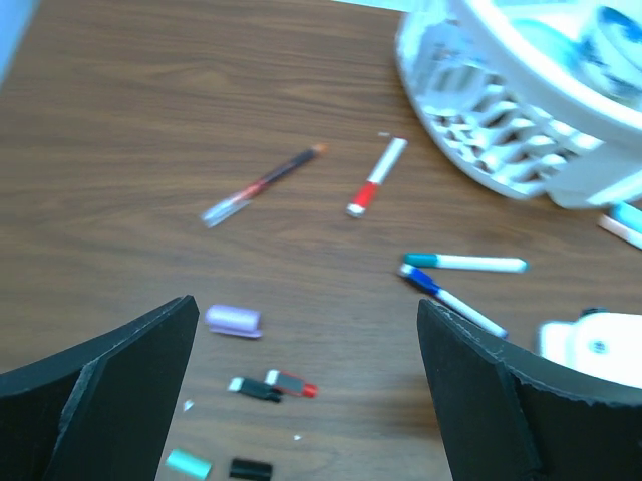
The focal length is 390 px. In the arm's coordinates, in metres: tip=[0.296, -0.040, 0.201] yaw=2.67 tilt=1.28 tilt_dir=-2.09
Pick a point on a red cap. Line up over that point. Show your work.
Red cap: pixel (311, 390)
Spot straight below the gripper: (284, 370)
Offset right in the image ≈ 0.022 m
Offset up in the image ≈ -0.016 m
Image right, in the arm's axes = (cos(yaw), sin(yaw)) = (cos(2.67), sin(2.67)) = (-0.891, 0.454)
Image up, in the arm's axes = (-sin(yaw), cos(yaw)) = (-0.454, -0.891)
Move = offset right × image right + offset up × image up = 0.022 × (-0.891, 0.454) + (-0.016) × (-0.454, -0.891) = (-0.012, 0.024) m
Goal = tip + move = (0.296, -0.040) + (-0.012, 0.024) = (0.284, -0.016) m
Distance to move = √((-0.012)² + 0.024²) = 0.027 m
Lined up before moving (within 0.02 m)? 0.027 ≥ 0.02, so no
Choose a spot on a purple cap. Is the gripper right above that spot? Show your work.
Purple cap: pixel (226, 320)
Spot straight below the gripper: (284, 370)
Offset right in the image ≈ -0.048 m
Offset up in the image ≈ 0.034 m
Image right, in the arm's axes = (cos(yaw), sin(yaw)) = (cos(2.67), sin(2.67)) = (-0.891, 0.454)
Image up, in the arm's axes = (-sin(yaw), cos(yaw)) = (-0.454, -0.891)
Move = offset right × image right + offset up × image up = -0.048 × (-0.891, 0.454) + 0.034 × (-0.454, -0.891) = (0.027, -0.052) m
Goal = tip + move = (0.296, -0.040) + (0.027, -0.052) = (0.323, -0.092) m
Distance to move = √(0.027² + (-0.052)²) = 0.059 m
Lined up (within 0.02 m)? 0.059 ≥ 0.02, so no
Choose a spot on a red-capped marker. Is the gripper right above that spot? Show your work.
Red-capped marker: pixel (397, 144)
Spot straight below the gripper: (284, 370)
Offset right in the image ≈ 0.110 m
Offset up in the image ≈ 0.229 m
Image right, in the arm's axes = (cos(yaw), sin(yaw)) = (cos(2.67), sin(2.67)) = (-0.891, 0.454)
Image up, in the arm's axes = (-sin(yaw), cos(yaw)) = (-0.454, -0.891)
Move = offset right × image right + offset up × image up = 0.110 × (-0.891, 0.454) + 0.229 × (-0.454, -0.891) = (-0.202, -0.154) m
Goal = tip + move = (0.296, -0.040) + (-0.202, -0.154) = (0.094, -0.194) m
Distance to move = √((-0.202)² + (-0.154)²) = 0.254 m
Lined up (within 0.02 m)? 0.254 ≥ 0.02, so no
